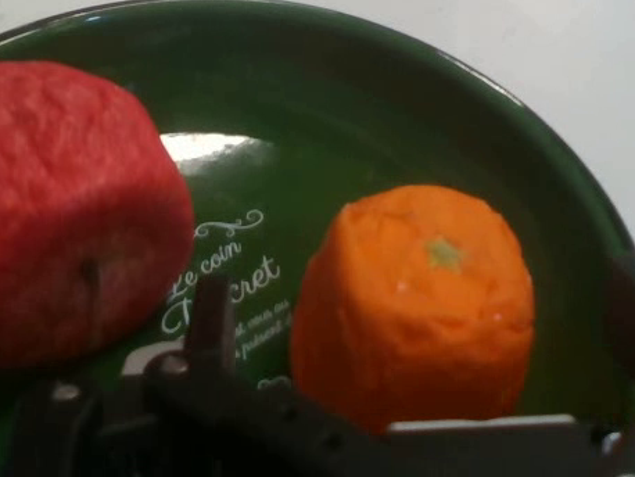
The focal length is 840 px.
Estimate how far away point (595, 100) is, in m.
0.318
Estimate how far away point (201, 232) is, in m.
0.258
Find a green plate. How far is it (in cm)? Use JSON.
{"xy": [293, 111], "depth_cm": 28.9}
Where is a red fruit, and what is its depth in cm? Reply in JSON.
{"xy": [43, 189], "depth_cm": 18.4}
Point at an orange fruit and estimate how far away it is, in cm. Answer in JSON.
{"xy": [413, 321], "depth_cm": 18.2}
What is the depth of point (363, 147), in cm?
28.1
